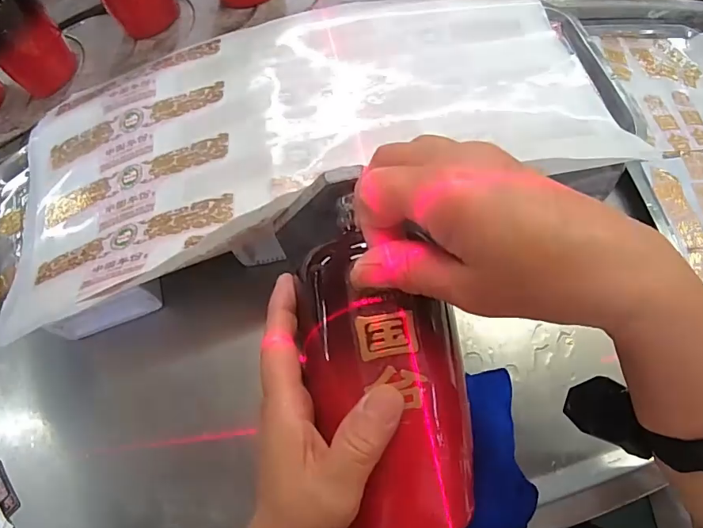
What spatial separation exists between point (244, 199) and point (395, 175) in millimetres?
182

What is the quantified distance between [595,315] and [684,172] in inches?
13.94

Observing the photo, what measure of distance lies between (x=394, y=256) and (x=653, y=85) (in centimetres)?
44.7

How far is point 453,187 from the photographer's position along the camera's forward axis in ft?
0.575

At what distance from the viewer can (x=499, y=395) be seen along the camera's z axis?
0.318 metres

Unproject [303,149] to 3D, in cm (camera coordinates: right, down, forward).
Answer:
(-3.7, -8.9, 36.9)

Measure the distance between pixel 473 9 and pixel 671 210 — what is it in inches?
10.53

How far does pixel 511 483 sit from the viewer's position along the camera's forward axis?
11.03 inches

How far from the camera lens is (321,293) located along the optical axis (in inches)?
10.02

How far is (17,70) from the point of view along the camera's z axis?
1.445ft

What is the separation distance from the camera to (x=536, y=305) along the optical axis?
0.568ft

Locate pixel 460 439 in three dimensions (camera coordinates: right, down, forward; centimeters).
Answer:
(5.9, 9.3, 24.5)

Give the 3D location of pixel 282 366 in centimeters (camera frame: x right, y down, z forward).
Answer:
(-3.5, 5.1, 23.9)

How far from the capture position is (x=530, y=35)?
16.18 inches

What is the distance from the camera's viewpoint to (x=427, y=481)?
226 millimetres

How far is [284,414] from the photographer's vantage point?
0.225m
